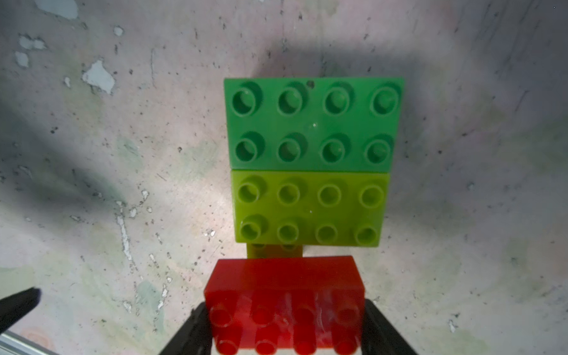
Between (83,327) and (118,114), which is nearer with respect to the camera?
(118,114)

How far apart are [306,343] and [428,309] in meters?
0.12

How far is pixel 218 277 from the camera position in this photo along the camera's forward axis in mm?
83

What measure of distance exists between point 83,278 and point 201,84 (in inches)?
6.35

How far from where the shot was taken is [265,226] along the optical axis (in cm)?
8.3

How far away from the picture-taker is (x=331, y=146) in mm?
77

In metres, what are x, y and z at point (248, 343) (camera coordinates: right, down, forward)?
(-0.014, 0.061, 0.082)

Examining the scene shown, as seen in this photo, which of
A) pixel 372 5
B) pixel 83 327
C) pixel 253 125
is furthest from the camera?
pixel 83 327

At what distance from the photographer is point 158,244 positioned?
14.2 centimetres

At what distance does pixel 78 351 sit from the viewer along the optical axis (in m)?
0.17

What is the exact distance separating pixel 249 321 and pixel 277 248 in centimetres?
2.8

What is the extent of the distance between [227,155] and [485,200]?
0.493 ft

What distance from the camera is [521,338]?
0.15 meters

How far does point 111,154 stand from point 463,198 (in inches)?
8.22

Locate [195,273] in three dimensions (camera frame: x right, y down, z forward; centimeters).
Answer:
(-6.2, 6.4, 14.7)

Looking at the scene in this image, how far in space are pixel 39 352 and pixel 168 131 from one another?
0.23 m

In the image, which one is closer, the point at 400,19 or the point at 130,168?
the point at 400,19

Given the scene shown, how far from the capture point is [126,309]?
0.522 ft

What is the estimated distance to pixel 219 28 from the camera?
0.358 ft

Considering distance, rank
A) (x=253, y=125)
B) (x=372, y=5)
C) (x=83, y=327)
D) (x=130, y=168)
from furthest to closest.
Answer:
(x=83, y=327), (x=130, y=168), (x=372, y=5), (x=253, y=125)

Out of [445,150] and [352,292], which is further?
[445,150]

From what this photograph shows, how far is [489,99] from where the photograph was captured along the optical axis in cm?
11.2

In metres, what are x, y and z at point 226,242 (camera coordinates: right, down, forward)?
(-0.038, 0.040, 0.140)
